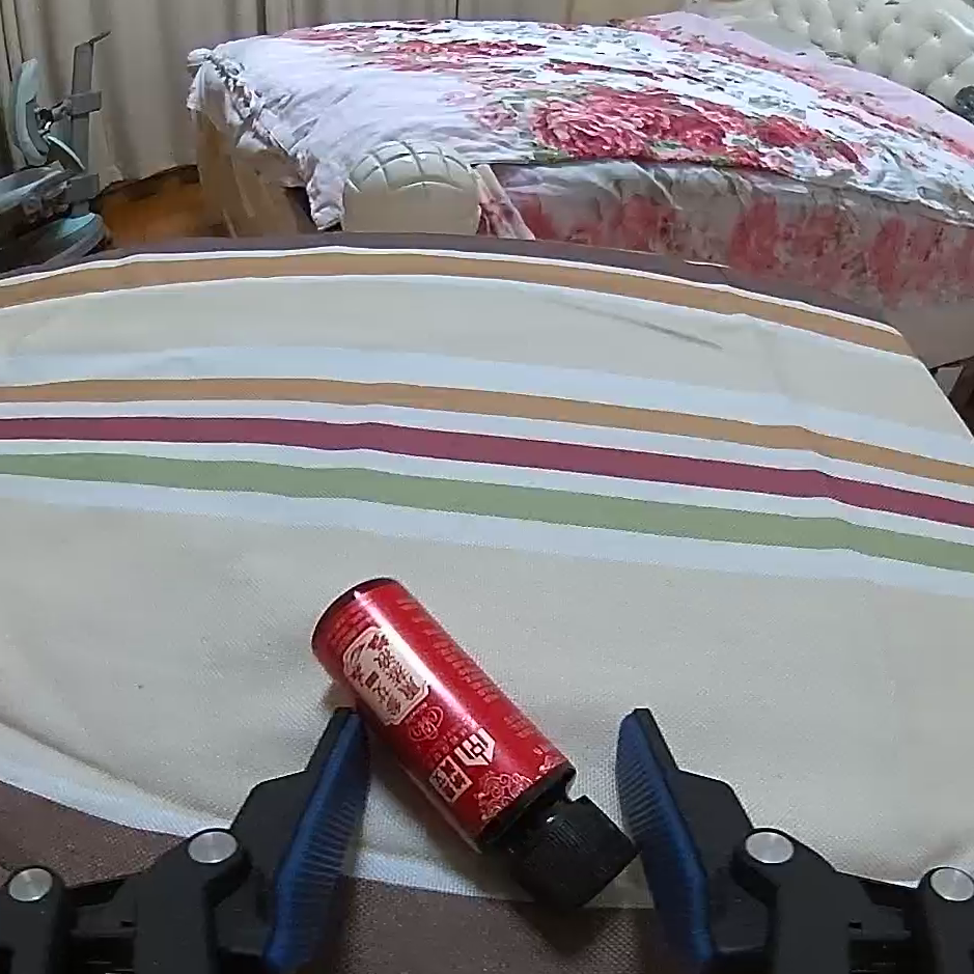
How wide do my fingers need to spread to hold the red bottle at pixel column 454, row 729? No need to be exact.
Answer:
0.02 meters
What's the z-distance of the red bottle at pixel column 454, row 729 from the camera?
A: 0.27 meters B: 0.17 meters C: 0.42 meters D: 0.11 meters
Answer:
D: 0.11 meters
